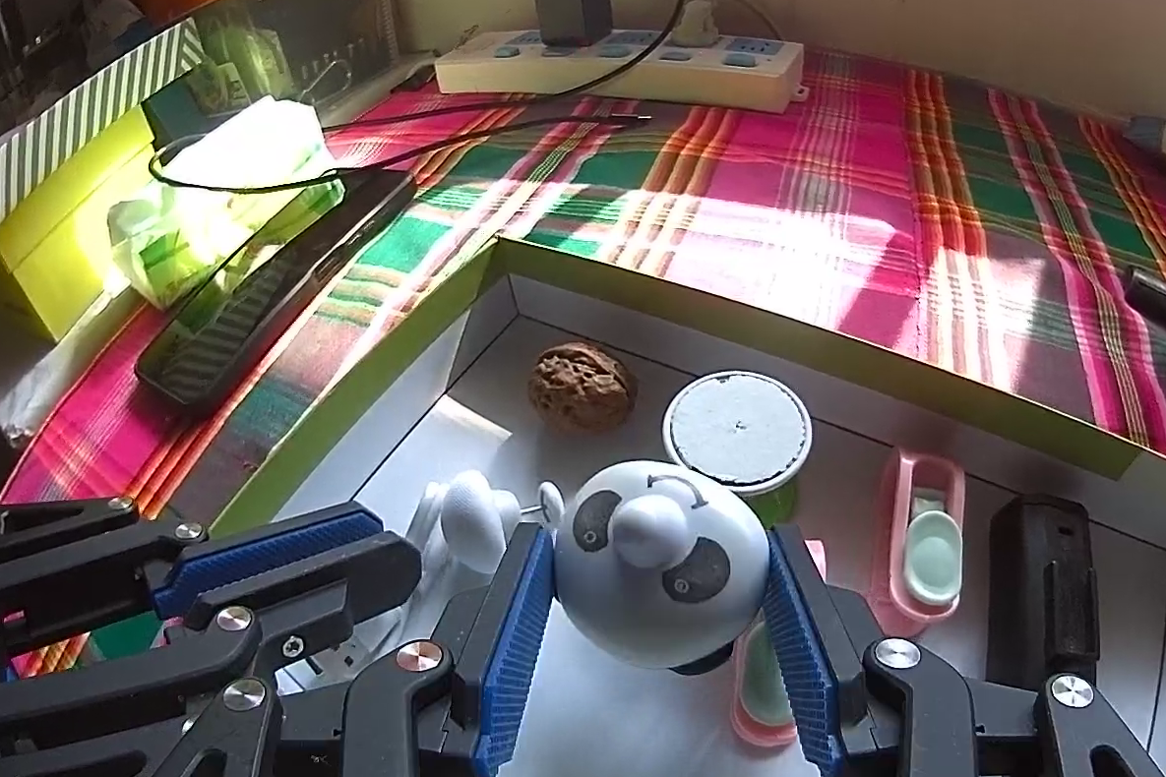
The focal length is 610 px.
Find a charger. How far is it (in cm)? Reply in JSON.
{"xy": [626, 68], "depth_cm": 33.3}
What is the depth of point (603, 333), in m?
0.195
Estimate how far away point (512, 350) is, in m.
0.201
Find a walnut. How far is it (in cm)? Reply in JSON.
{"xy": [583, 386], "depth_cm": 16.1}
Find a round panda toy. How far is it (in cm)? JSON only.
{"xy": [660, 574], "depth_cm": 10.6}
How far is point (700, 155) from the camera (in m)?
0.285
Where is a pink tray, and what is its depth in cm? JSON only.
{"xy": [926, 545], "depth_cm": 12.3}
